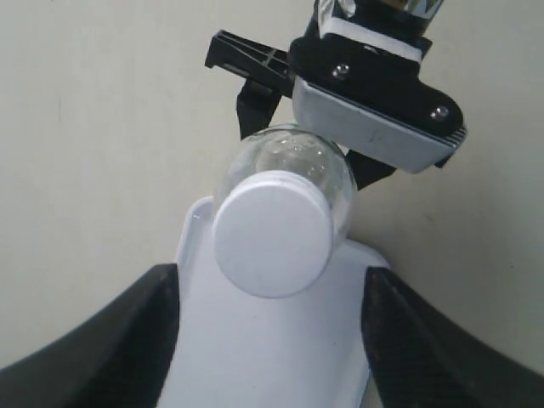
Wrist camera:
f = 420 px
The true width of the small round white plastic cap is 0.039m.
